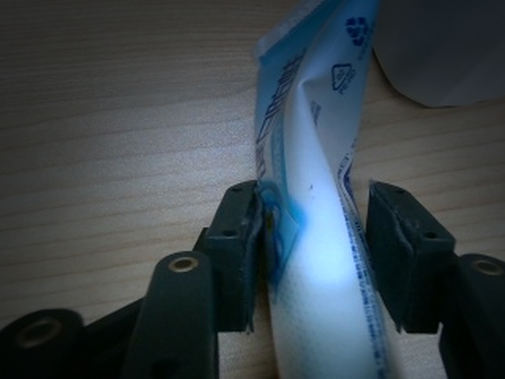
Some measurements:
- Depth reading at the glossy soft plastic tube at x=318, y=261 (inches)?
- 2.6 inches.
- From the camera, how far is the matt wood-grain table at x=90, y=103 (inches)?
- 5.0 inches.
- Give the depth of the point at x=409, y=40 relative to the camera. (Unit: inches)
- 3.8 inches.
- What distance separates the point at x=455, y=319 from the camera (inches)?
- 2.5 inches.
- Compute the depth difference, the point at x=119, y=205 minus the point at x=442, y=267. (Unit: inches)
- 2.0 inches.
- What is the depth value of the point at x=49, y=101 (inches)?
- 5.1 inches.
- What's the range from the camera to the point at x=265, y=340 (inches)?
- 4.0 inches.
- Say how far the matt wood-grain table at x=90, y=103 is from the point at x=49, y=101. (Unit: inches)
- 0.6 inches.
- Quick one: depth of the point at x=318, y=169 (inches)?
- 2.8 inches.
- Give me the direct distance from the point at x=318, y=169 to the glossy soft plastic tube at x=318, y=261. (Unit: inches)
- 0.7 inches.
